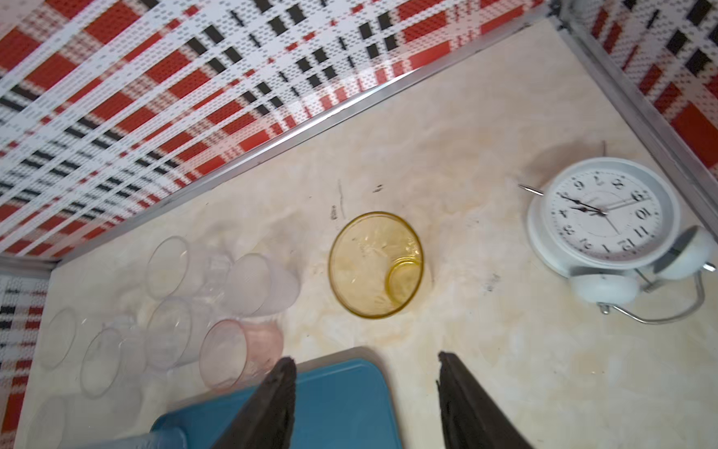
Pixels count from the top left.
What's the additional depth of point 407,184 compared with point 410,341? Answer: 6.4 cm
How distant is point 407,184 from point 540,102? Answer: 19.7 cm
Camera distance of point 49,410? Answer: 39.2 cm
At what distance from the camera does point 540,102 appear? Answer: 35.5 cm
From where this photo was taken, how far away is point 543,25? Answer: 38.7 cm
I want to know how far point 581,104 is from the camera. Answer: 33.5 cm
